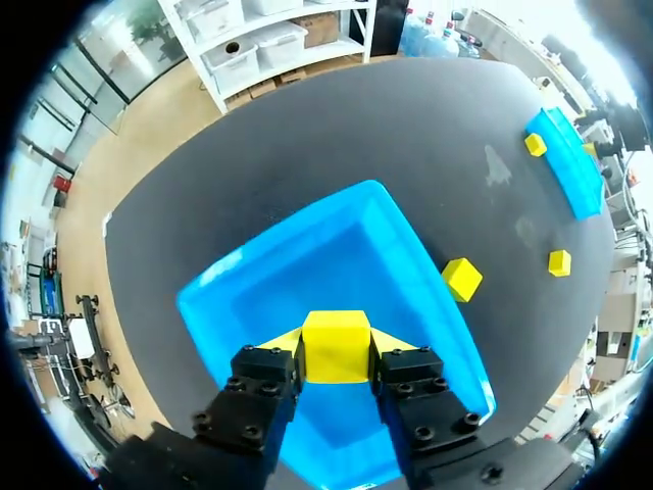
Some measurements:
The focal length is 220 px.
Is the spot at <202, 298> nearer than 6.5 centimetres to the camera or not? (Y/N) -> N
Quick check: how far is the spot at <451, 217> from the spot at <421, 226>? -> ~3.9 centimetres
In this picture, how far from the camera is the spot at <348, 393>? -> ~17.6 centimetres
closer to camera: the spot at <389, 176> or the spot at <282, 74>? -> the spot at <389, 176>
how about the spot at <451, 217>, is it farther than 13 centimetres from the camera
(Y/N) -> Y
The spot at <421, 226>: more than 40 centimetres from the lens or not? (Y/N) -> N
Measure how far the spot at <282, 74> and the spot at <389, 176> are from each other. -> ~143.7 centimetres
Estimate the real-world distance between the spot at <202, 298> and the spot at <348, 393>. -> ~15.9 centimetres
